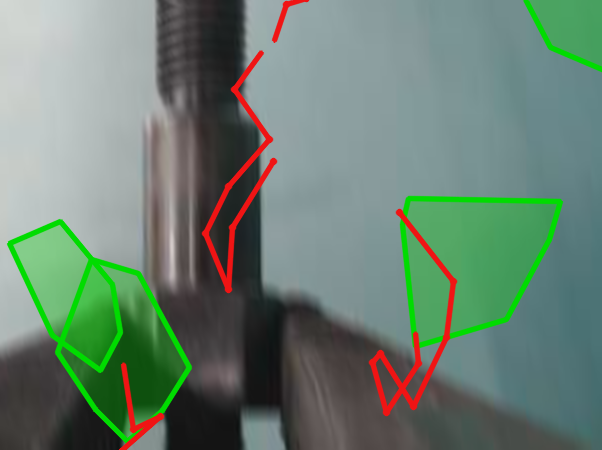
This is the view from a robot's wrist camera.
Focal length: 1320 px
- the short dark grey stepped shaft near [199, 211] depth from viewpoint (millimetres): 152
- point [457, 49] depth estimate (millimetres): 366
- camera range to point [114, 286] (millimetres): 315
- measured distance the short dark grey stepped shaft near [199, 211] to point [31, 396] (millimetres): 42
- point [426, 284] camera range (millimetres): 312
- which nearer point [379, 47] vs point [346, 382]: point [346, 382]
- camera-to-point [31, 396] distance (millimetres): 114
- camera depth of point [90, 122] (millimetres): 353
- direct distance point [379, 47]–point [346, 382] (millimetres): 255
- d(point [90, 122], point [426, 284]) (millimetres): 104
